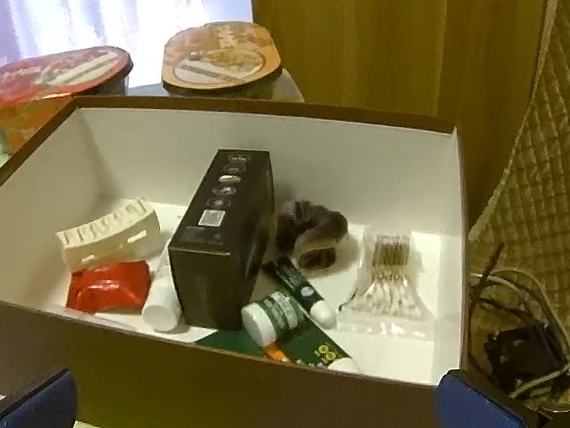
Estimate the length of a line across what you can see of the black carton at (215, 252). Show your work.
True size ≈ 14.2 cm
Opposite edges: (193, 324), (247, 150)
Size in the image = √((247 − 193)² + (324 − 150)²) = 182 px
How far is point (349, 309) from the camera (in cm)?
40.0
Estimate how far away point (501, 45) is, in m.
0.807
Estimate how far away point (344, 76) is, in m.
0.792
